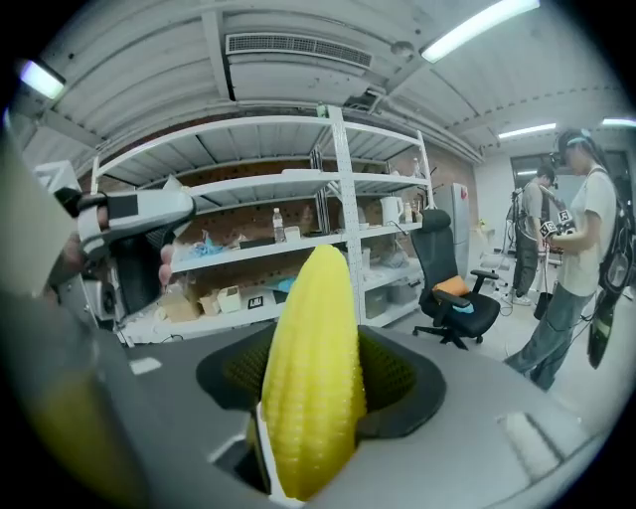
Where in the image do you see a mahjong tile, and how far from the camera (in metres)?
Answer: mahjong tile not visible
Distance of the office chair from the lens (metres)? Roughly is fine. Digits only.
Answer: 1.0
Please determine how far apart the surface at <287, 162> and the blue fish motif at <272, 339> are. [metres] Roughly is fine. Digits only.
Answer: not in this picture
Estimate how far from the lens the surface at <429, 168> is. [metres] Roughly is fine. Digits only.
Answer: 2.0
